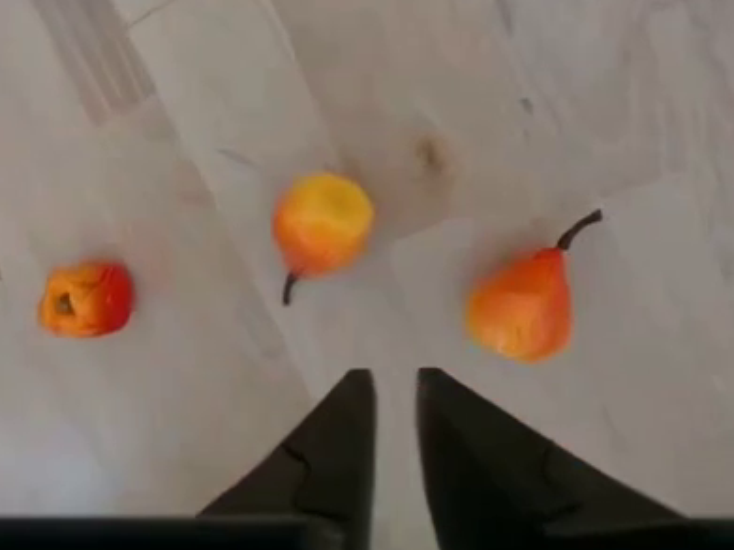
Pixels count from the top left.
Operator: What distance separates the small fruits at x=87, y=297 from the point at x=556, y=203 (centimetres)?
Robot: 15.7 centimetres
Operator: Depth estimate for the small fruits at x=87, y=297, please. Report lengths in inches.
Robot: 7.9 inches
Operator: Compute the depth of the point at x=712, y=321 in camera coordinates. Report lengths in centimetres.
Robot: 19.6 centimetres
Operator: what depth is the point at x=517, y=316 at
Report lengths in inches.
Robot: 7.1 inches
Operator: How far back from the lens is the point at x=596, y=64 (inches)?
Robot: 7.0 inches
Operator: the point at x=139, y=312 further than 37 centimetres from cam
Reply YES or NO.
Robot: NO
